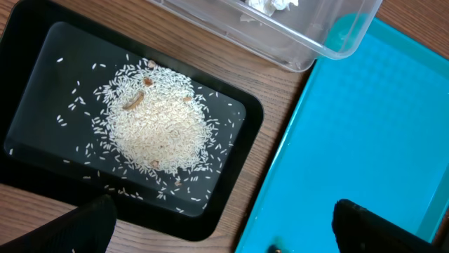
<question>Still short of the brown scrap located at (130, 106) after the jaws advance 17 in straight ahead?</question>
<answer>Nope</answer>
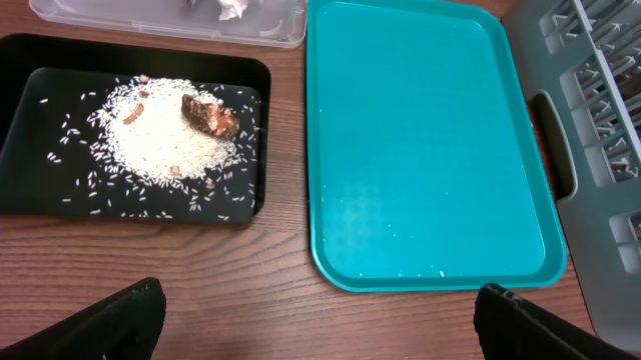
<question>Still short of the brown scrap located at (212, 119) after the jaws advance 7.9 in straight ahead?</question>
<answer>Yep</answer>
